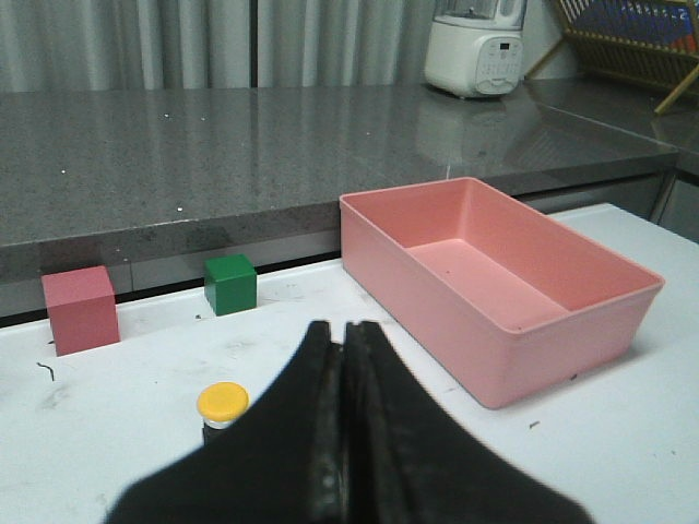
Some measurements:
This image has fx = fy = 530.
If the camera pans left, does the pink bin at 516,300 leave the frame later or earlier than whatever is at the centre right now?
Earlier

Starting your eye at the pink cube at 79,295 in the image and moving it to the green cube at 229,275, does your gaze move right or left?
Right

Scanned at equal distance, which of the pink bin at 516,300 or the green cube at 229,275 would fill fewer pixels of a time-of-flight sensor's image?
The green cube

Pushing it away from the image centre, which direction does the pink cube at 79,295 go: left or right?
Left

